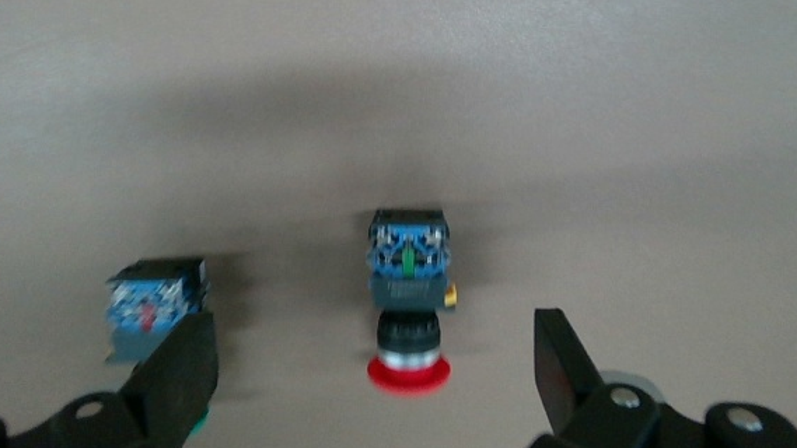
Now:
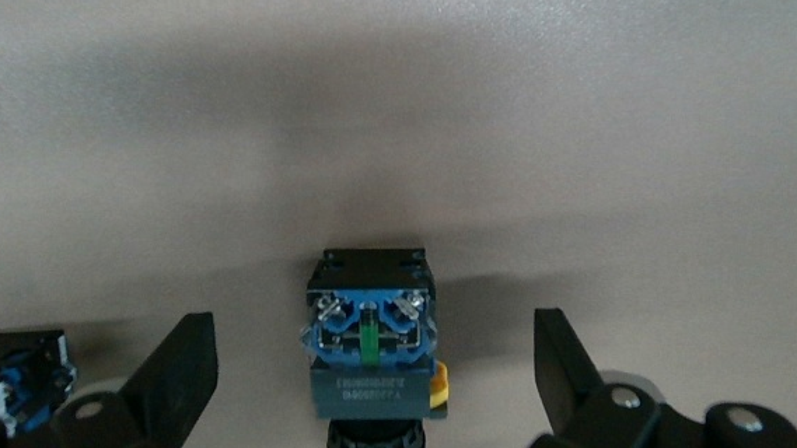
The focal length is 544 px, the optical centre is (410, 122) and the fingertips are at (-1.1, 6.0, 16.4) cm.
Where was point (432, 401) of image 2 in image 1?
[446, 301]
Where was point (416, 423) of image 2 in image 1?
[436, 318]
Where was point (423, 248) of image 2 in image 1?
[442, 209]
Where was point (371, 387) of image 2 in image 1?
[409, 289]
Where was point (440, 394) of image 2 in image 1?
[451, 297]
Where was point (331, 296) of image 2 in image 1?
[384, 231]
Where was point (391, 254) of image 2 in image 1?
[422, 212]
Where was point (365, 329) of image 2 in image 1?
[406, 253]
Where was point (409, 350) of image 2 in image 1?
[433, 267]
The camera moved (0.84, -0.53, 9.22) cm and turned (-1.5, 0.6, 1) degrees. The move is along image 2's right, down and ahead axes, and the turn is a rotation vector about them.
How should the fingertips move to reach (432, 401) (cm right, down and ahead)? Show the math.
Match in image 1: (446, 301)
Lens distortion: small
Corrected for the turn = (446, 301) rotated by (1.5, -0.6, -1) degrees = (443, 285)
Shift in y = 285 - 401 = -116 px
Pixels from centre = 285 - 122 = 163 px
Depth = (focal length × move down - pixels from centre × move ahead) / shift = (544 × (-0.53) - 163 × 9.22) / (-116) = (-288.32 - 1502.86) / (-116) = -1791.18 / (-116) = 15.4 cm
Right of the camera = (x - centre x) × depth / focal length = (432 - 410) × 15.4 / 544 = 0.6 cm
Down from the camera = (y - centre y) × depth / focal length = (401 - 122) × 15.4 / 544 = 7.9 cm
Offset = (right, down, depth) - fingertips = (0.6, 7.9, 15.4) - (-1.1, 6.0, 16.4) = (1.7, 1.9, -1.0) cm
Between the fingers? no
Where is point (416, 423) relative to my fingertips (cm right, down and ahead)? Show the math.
Match in image 1: (436, 318)
Lens distortion: small
Corrected for the turn = (436, 318) rotated by (1.5, -0.6, -1) degrees = (433, 302)
Shift in y = 302 - 423 = -121 px
Pixels from centre = 302 - 122 = 180 px
Depth = (focal length × move down - pixels from centre × move ahead) / shift = (544 × (-0.53) - 180 × 9.22) / (-121) = (-288.32 - 1659.6) / (-121) = -1947.92 / (-121) = 16.1 cm
Right of the camera = (x - centre x) × depth / focal length = (416 - 410) × 16.1 / 544 = 0.2 cm
Down from the camera = (y - centre y) × depth / focal length = (423 - 122) × 16.1 / 544 = 8.9 cm
Offset = (right, down, depth) - fingertips = (0.2, 8.9, 16.1) - (-1.1, 6.0, 16.4) = (1.3, 2.9, -0.3) cm
Between the fingers? no
